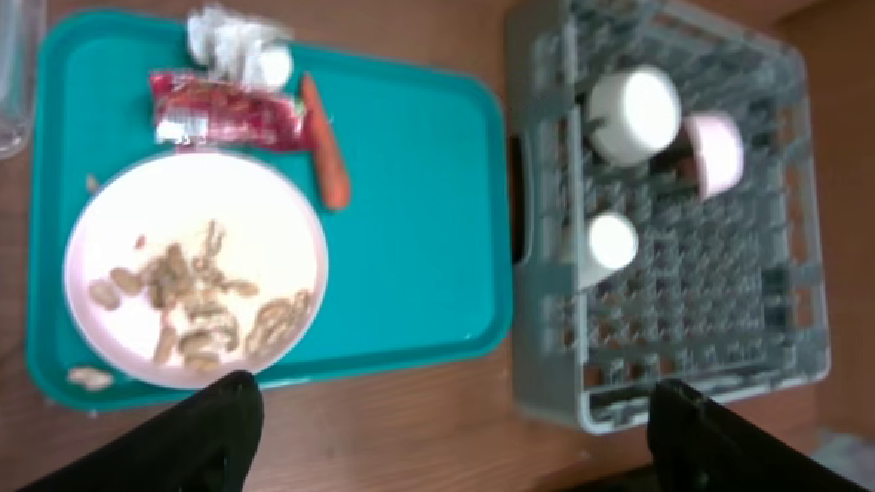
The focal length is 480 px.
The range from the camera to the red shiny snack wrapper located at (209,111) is 39 cm.
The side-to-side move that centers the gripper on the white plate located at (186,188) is 22 cm to the left.
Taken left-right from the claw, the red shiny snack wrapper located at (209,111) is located 20 cm to the left.
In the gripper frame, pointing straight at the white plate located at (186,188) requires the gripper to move down.
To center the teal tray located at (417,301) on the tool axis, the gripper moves 4 cm to the left and 21 cm down.
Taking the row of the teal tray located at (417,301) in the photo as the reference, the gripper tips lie below it.
